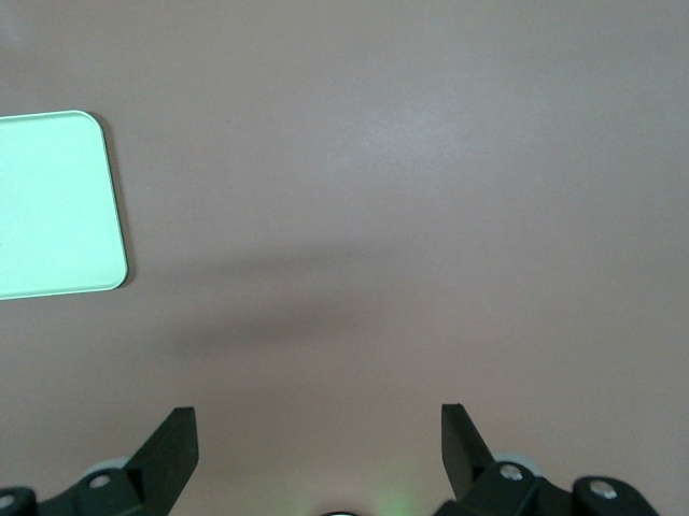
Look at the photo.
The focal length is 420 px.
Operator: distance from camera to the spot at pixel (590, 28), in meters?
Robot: Roughly 0.564 meters.
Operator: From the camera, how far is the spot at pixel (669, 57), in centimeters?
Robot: Roughly 56.8 centimeters.
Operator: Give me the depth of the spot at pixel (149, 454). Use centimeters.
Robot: Roughly 11.6 centimeters.
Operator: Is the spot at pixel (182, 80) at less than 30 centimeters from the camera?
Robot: No.
